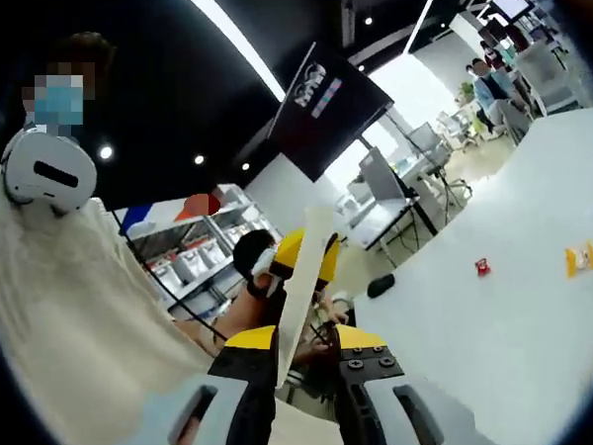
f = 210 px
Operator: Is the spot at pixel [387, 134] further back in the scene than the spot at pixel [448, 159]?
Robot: Yep.
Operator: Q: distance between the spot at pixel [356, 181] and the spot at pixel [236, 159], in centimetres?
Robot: 236 cm.
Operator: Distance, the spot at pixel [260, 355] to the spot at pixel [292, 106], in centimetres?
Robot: 91 cm.
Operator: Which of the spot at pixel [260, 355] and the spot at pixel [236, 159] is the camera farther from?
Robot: The spot at pixel [236, 159].
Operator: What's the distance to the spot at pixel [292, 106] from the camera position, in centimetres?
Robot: 79 cm.
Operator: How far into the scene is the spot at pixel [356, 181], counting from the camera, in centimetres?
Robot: 280 cm.
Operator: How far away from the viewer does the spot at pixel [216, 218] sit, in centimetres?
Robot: 270 cm.
